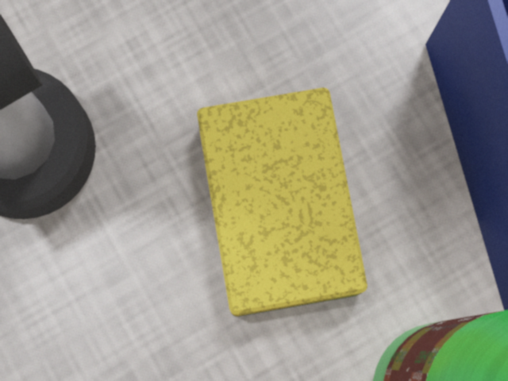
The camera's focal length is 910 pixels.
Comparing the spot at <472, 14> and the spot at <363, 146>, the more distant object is the spot at <363, 146>.
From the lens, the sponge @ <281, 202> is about 48.5 cm away.
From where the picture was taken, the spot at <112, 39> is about 53.6 cm away.
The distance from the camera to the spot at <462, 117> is 49.7 cm.
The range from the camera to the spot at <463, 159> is 51.6 cm.
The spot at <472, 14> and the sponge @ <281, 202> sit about 13.6 cm from each other.
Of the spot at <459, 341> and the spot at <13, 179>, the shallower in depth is the spot at <459, 341>.
